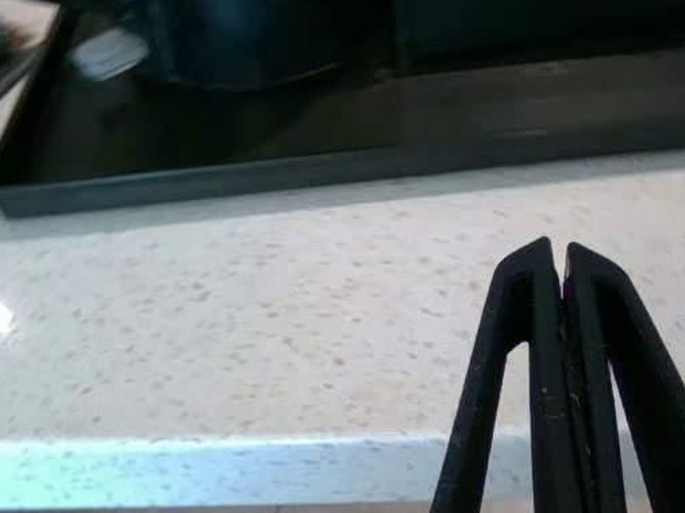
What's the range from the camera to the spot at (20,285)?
35.8cm

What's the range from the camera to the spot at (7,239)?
37.9cm

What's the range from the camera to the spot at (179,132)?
40.8cm

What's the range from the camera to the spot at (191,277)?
34.7cm

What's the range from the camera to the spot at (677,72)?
39.0cm

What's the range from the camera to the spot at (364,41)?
42.8cm

